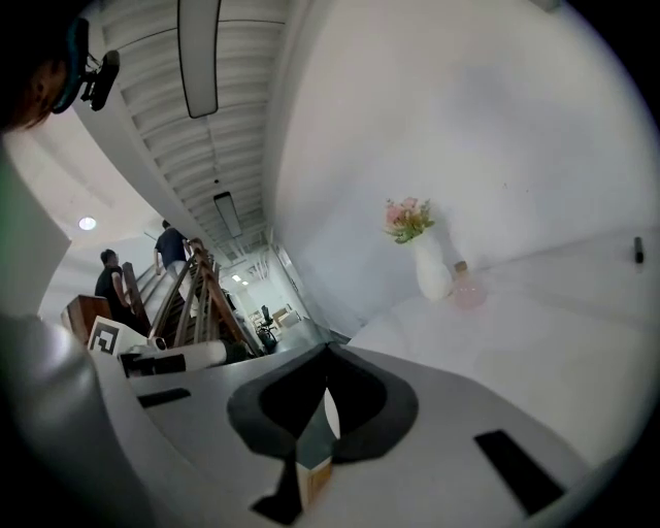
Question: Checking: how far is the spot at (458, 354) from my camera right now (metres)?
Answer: 0.2 m

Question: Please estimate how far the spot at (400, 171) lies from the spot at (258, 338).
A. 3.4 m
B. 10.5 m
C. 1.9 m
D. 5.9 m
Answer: A.

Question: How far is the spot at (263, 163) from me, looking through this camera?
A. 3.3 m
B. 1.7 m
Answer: B.

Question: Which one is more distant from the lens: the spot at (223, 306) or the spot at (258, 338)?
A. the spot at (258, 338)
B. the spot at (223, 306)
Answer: A.

